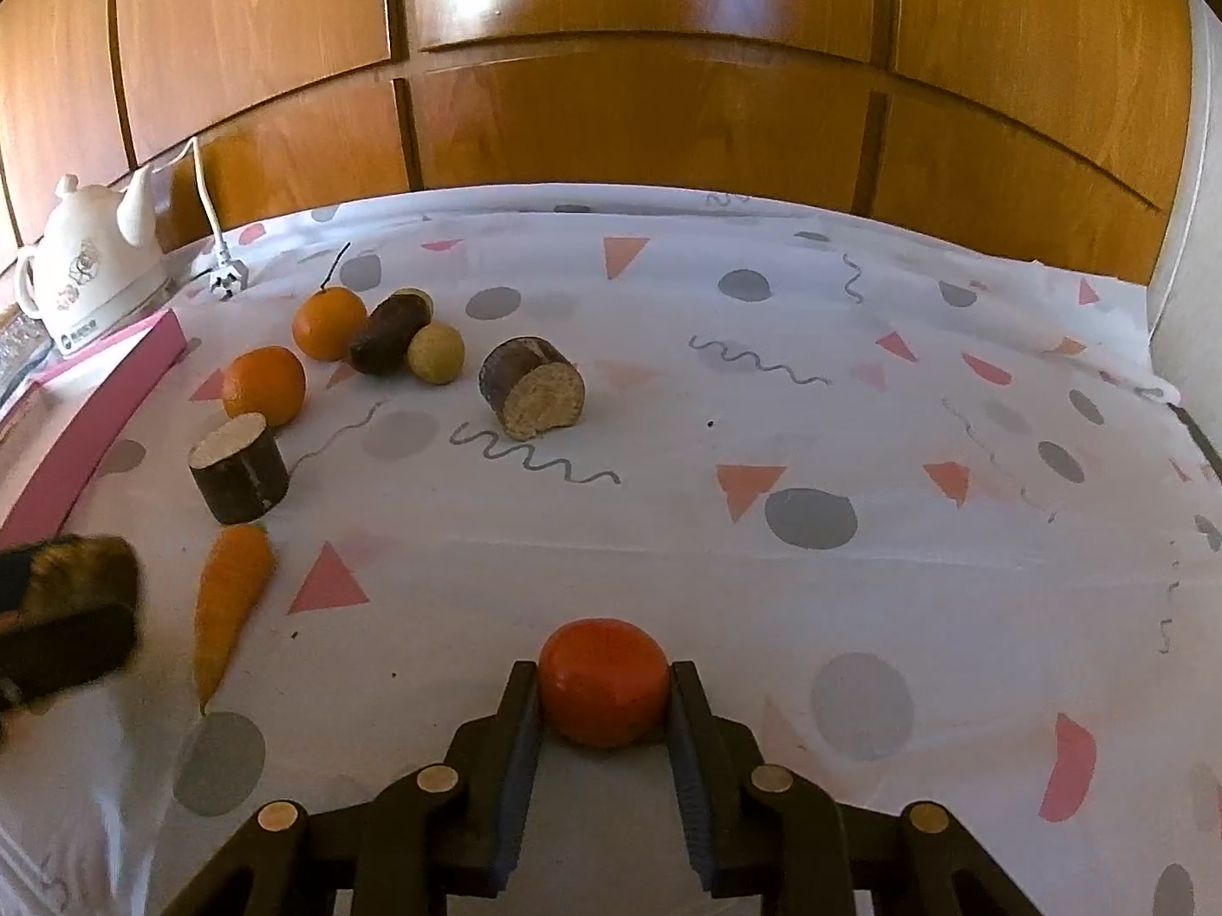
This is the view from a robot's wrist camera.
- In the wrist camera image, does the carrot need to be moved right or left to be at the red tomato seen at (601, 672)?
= right
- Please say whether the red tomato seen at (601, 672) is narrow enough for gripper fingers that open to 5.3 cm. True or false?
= True
